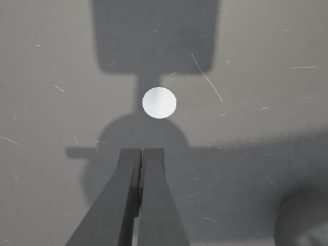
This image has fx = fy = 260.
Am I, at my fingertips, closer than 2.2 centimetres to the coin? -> No.
